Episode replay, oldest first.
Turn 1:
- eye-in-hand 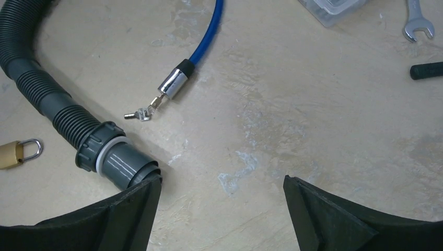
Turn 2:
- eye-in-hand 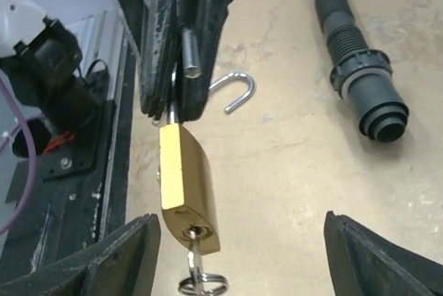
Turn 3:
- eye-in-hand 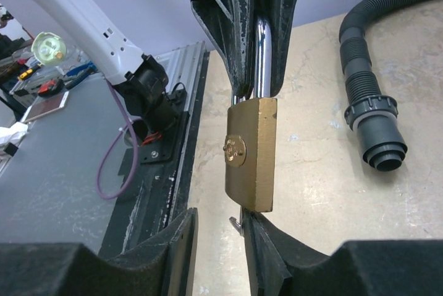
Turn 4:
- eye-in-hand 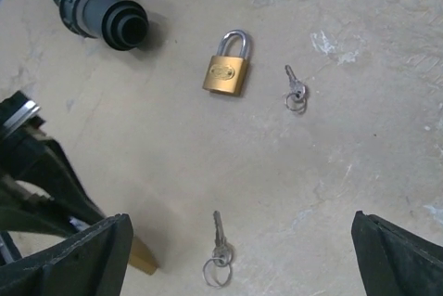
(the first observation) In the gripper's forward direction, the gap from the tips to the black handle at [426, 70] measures 17.0 centimeters.
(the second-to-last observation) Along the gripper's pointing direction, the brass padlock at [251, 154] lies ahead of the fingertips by 0.7 centimeters.
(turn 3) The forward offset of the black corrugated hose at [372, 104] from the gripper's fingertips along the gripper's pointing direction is 22.1 centimeters.
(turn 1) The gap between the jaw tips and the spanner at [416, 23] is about 35.4 centimeters.
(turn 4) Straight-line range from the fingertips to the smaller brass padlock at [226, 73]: 21.6 centimeters.
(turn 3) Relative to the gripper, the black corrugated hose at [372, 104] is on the right.
